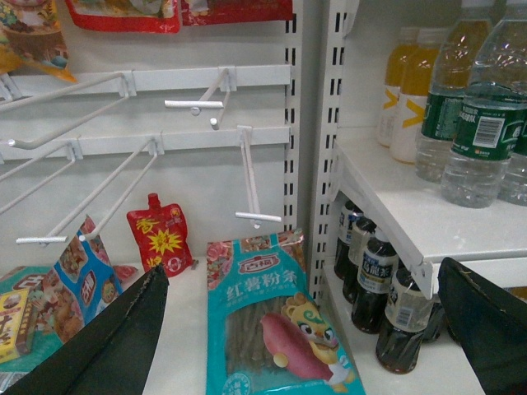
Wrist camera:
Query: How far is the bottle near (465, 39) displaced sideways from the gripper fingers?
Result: Around 21.5 cm to the right.
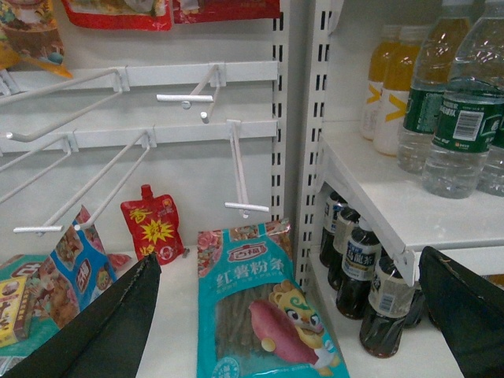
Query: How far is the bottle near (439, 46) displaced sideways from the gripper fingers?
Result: Around 20.9 cm to the right.
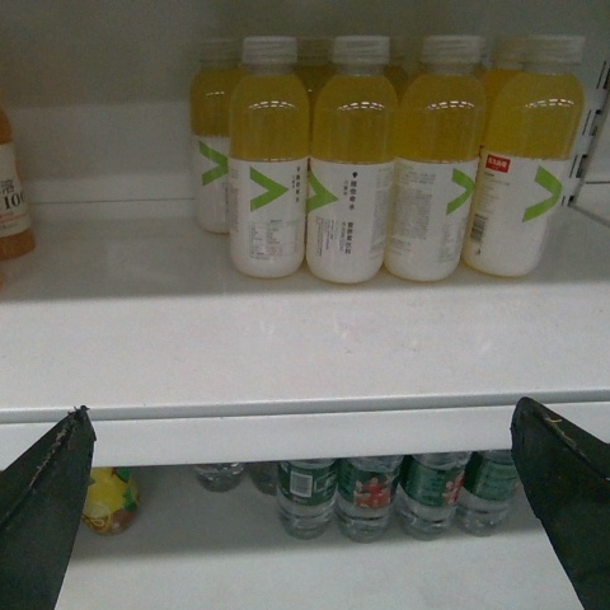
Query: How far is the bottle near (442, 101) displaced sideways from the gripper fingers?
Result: Around 13.0 cm to the right.
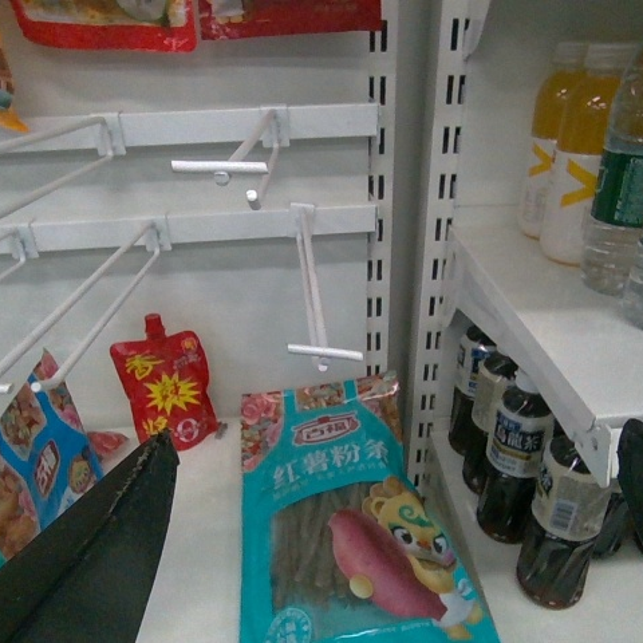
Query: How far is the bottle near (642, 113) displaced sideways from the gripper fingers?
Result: Around 20.6 cm to the right.
